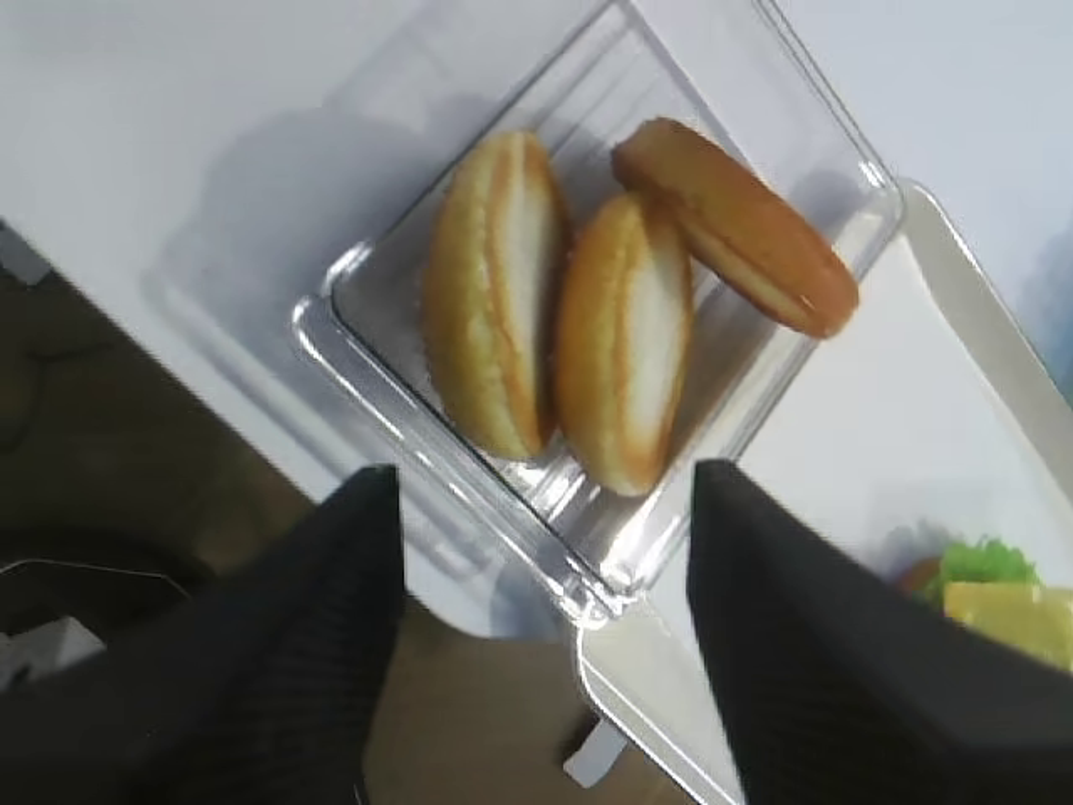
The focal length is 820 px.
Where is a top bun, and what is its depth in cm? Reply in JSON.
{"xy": [736, 222], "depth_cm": 23.1}
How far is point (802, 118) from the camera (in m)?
0.365
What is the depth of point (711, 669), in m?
0.111
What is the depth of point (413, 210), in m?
0.278
